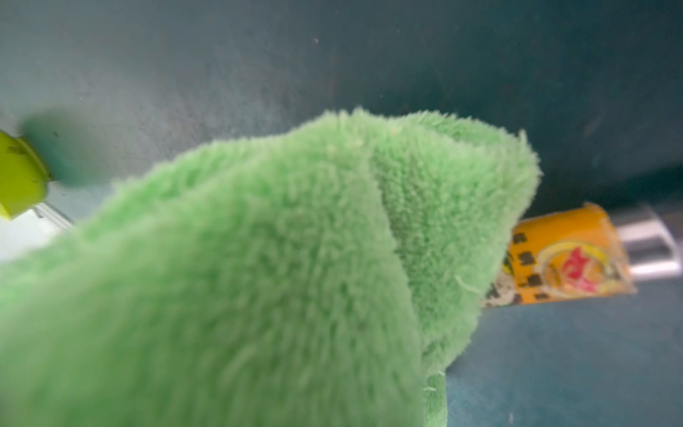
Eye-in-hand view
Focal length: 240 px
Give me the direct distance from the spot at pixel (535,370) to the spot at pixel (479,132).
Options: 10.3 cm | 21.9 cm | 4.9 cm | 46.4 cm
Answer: 10.3 cm
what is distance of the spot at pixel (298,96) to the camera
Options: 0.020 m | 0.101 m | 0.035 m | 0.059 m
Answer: 0.101 m
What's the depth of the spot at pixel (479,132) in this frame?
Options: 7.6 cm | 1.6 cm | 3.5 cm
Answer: 7.6 cm
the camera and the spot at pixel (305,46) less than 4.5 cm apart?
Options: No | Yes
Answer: No
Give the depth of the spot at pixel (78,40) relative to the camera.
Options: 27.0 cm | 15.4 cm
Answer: 15.4 cm
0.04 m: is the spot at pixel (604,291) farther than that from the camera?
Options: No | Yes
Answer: Yes
